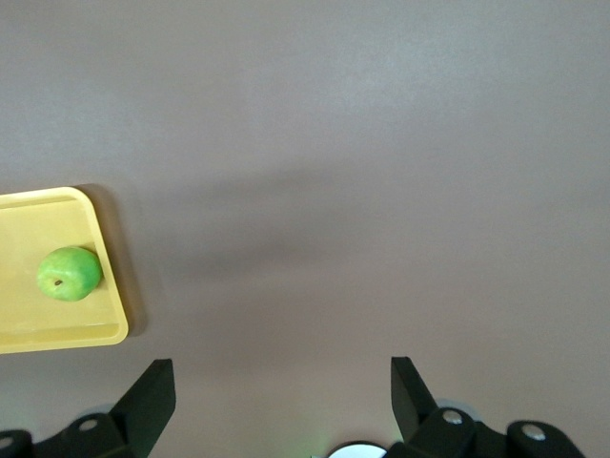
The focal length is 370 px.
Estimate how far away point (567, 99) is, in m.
0.477
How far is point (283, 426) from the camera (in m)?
0.665
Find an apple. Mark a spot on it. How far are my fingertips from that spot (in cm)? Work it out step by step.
Where the fingertips would meet: pixel (282, 364), depth ~ 16.4 cm
Apple: pixel (68, 274), depth ~ 52.6 cm
Ahead = object depth - fingertip depth = 52.6 - 16.4 = 36.2 cm
Right of the fingertips ~ -33.3 cm
Down from the fingertips ~ 0.3 cm
Straight-line distance = sqrt(ahead**2 + right**2 + down**2) = sqrt(36.2**2 + (-33.3)**2 + 0.3**2) = 49.2 cm
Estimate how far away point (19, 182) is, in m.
0.566
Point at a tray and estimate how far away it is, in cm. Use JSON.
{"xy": [56, 339], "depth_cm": 61.9}
